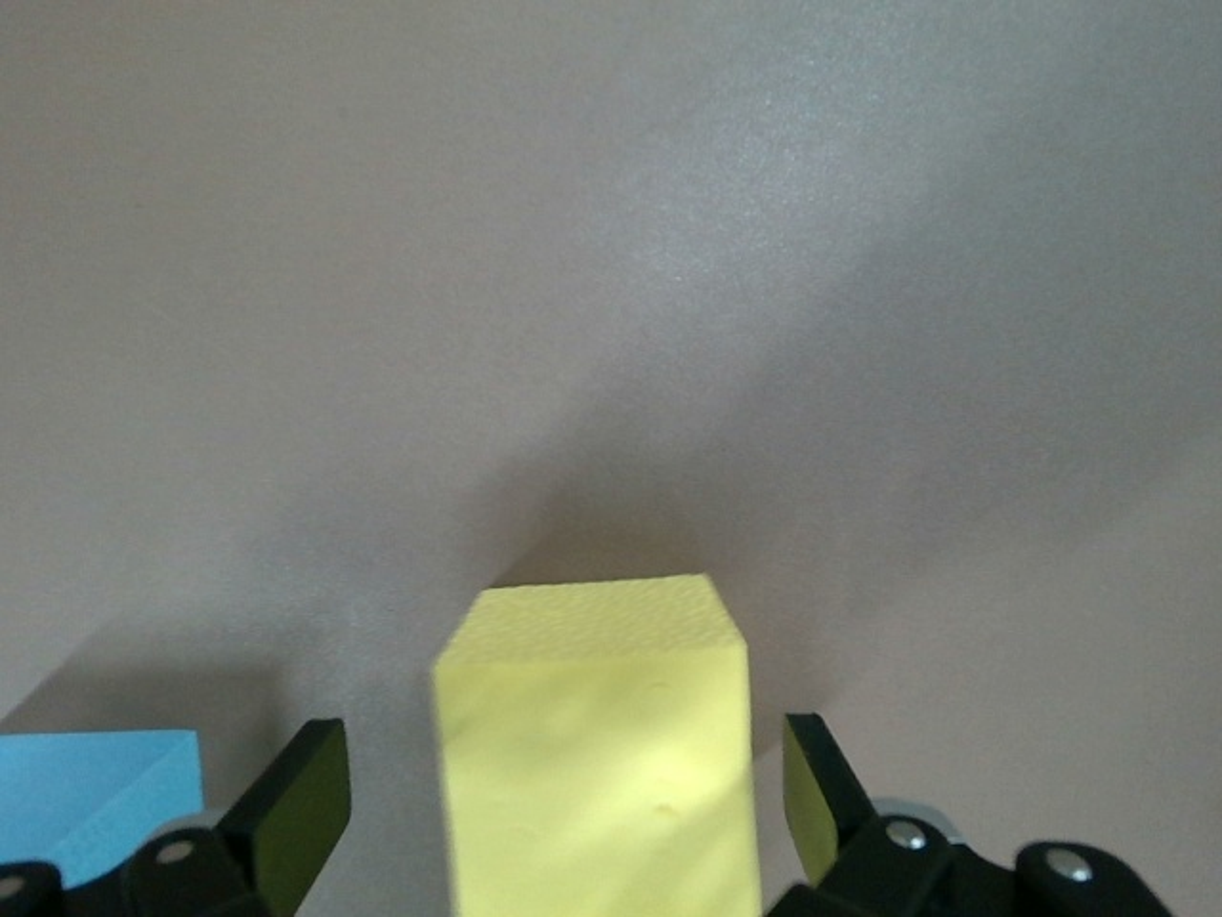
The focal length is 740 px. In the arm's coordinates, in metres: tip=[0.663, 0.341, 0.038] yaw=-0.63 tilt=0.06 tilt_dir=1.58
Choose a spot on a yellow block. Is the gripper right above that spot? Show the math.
Yellow block: at (596, 711)
Where the gripper would land: (566, 730)
Error right in the picture ≈ 0.008 m
Error up in the picture ≈ 0.012 m
Picture right, in the arm's axes = (cos(yaw), sin(yaw)) = (cos(-0.63), sin(-0.63)) = (0.808, -0.589)
Picture up, in the arm's axes = (-sin(yaw), cos(yaw)) = (0.589, 0.808)
Move = error right × picture right + error up × picture up = 0.008 × (0.808, -0.589) + 0.012 × (0.589, 0.808) = (0.014, 0.005) m
Goal = tip + move = (0.663, 0.341) + (0.014, 0.005) = (0.677, 0.346) m
Distance to move = √(0.014² + 0.005²) = 0.015 m
Lined up (within 0.02 m)? 0.015 < 0.02, so yes
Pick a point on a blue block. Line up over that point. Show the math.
Blue block: at (86, 797)
Where the gripper would land: (566, 730)
Error right in the picture ≈ -0.112 m
Error up in the picture ≈ -0.019 m
Picture right, in the arm's axes = (cos(yaw), sin(yaw)) = (cos(-0.63), sin(-0.63)) = (0.808, -0.589)
Picture up, in the arm's axes = (-sin(yaw), cos(yaw)) = (0.589, 0.808)
Move = error right × picture right + error up × picture up = -0.112 × (0.808, -0.589) + (-0.019) × (0.589, 0.808) = (-0.102, 0.051) m
Goal = tip + move = (0.663, 0.341) + (-0.102, 0.051) = (0.561, 0.392) m
Distance to move = √((-0.102)² + 0.051²) = 0.114 m
Lined up before moving (within 0.02 m)? 0.114 ≥ 0.02, so no
